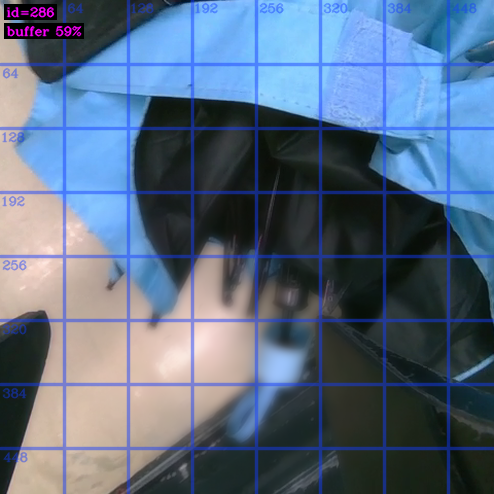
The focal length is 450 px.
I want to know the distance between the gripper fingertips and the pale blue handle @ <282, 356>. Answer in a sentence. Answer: The pale blue handle @ <282, 356> is located 11 centimeters from the end effector's fingertips.
